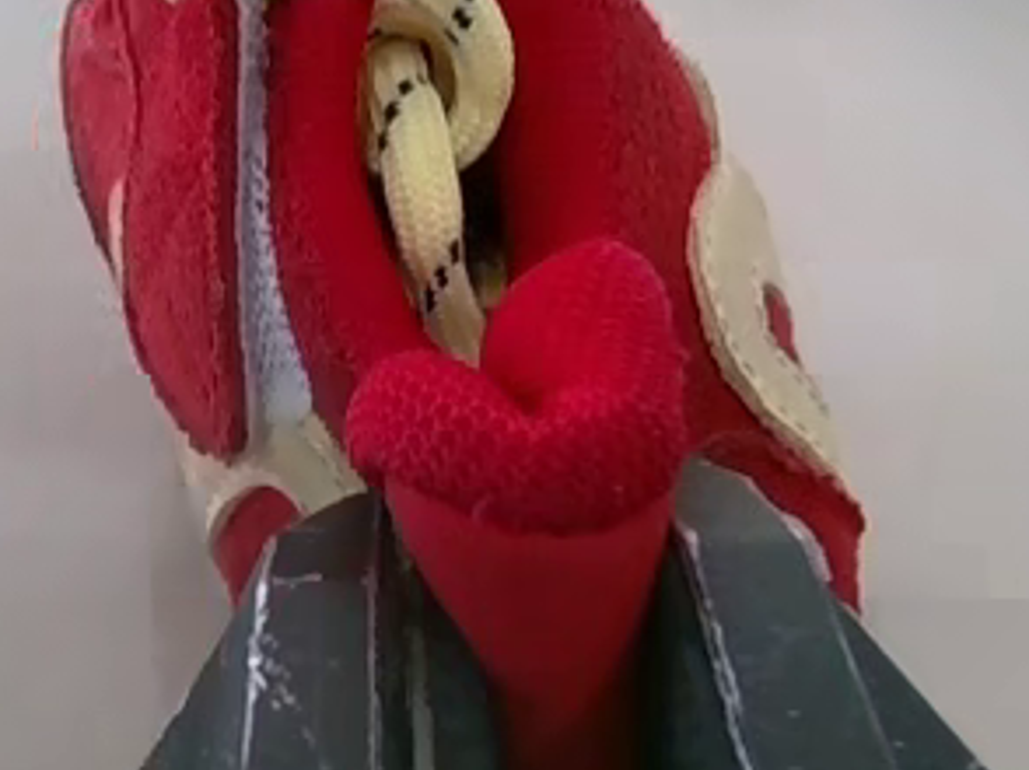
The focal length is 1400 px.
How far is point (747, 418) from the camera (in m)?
0.107
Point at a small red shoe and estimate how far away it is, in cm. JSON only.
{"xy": [439, 253], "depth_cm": 9.4}
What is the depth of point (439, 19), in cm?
9.7
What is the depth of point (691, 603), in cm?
6.8
